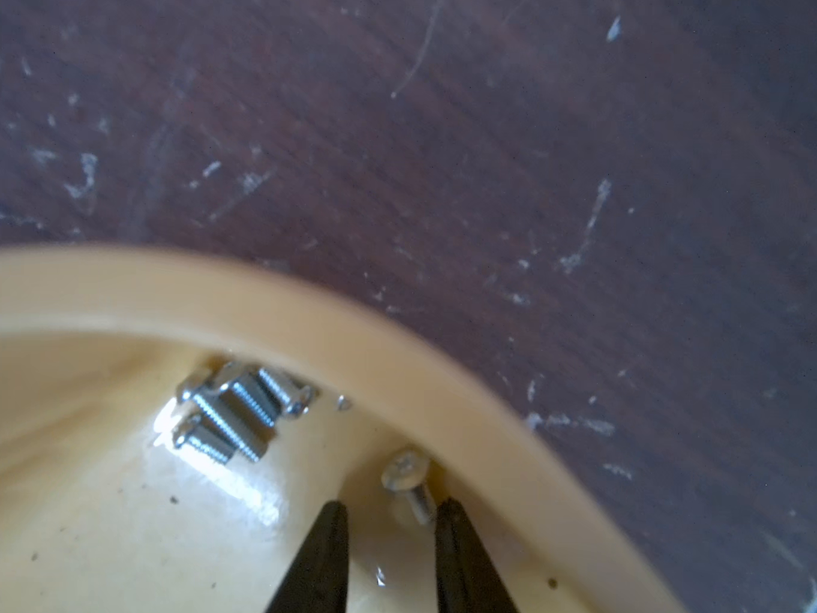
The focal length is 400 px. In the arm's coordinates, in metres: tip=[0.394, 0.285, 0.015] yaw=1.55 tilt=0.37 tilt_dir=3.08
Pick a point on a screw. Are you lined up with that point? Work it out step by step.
Screw: at (407, 469)
Where the gripper would land: (387, 525)
Offset right in the picture ≈ 0.005 m
Offset up in the picture ≈ 0.014 m
Picture right, in the arm's axes = (cos(yaw), sin(yaw)) = (cos(1.55), sin(1.55)) = (0.021, 1.000)
Picture up, in the arm's axes = (-sin(yaw), cos(yaw)) = (-1.000, 0.021)
Move = offset right × picture right + offset up × picture up = 0.005 × (0.021, 1.000) + 0.014 × (-1.000, 0.021) = (-0.014, 0.005) m
Goal = tip + move = (0.394, 0.285) + (-0.014, 0.005) = (0.380, 0.290) m
Distance to move = √((-0.014)² + 0.005²) = 0.015 m
Lined up (within 0.02 m)? 0.015 < 0.02, so yes
